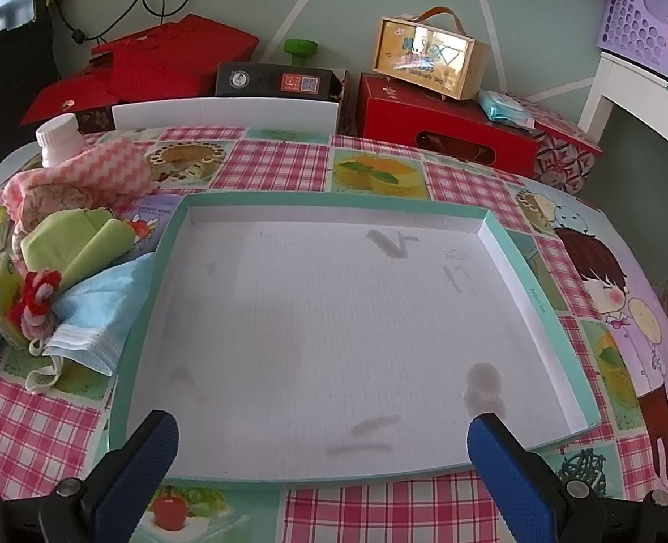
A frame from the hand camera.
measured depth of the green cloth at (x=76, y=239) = 22.8cm
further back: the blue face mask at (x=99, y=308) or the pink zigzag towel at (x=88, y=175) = the pink zigzag towel
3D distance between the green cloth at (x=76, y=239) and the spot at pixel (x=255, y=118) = 34.9cm
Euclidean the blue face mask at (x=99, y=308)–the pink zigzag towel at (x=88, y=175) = 18.7cm
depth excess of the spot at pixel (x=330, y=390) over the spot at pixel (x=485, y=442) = 10.6cm
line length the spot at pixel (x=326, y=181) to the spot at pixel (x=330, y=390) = 23.9cm
